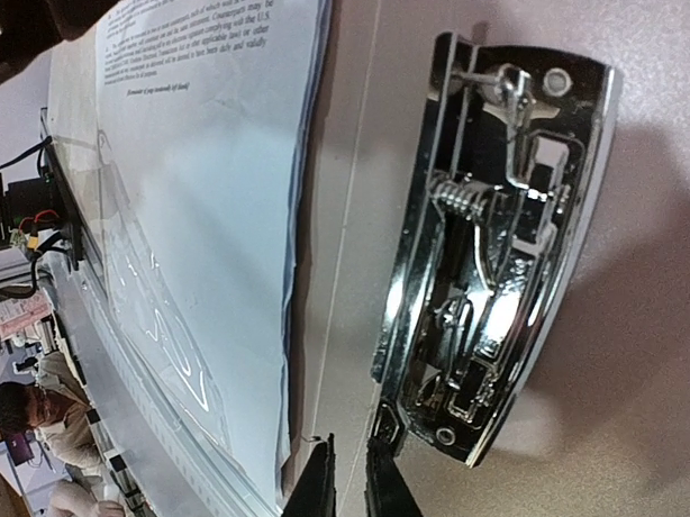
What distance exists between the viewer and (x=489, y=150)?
6.8 centimetres

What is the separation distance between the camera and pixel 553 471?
0.08 meters

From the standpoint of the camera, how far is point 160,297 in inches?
7.73

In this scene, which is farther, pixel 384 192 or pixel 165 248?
pixel 165 248

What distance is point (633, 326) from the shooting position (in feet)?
0.20

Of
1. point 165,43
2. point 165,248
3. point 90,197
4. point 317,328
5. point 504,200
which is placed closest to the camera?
point 504,200

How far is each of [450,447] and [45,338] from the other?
147.7cm

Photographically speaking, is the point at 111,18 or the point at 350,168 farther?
the point at 111,18

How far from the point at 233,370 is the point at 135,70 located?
16.5 cm

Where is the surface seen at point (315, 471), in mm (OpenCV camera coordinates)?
(-7, 47, 76)

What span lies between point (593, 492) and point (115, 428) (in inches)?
24.76

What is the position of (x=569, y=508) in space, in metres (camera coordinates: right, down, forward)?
(0.059, 0.065, 0.073)

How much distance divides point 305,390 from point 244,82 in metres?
0.11

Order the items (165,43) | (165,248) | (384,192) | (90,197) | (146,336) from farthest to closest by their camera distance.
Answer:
(90,197), (146,336), (165,248), (165,43), (384,192)

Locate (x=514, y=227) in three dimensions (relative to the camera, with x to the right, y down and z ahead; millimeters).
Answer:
(32, -6, 67)

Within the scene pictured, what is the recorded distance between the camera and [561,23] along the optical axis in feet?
0.18

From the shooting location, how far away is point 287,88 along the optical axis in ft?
0.34

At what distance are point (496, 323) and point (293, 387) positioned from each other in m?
0.09

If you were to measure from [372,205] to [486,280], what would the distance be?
0.115 ft

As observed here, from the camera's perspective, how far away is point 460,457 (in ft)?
0.28

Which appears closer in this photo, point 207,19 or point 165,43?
point 207,19

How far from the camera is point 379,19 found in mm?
81

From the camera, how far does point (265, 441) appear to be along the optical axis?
0.509ft
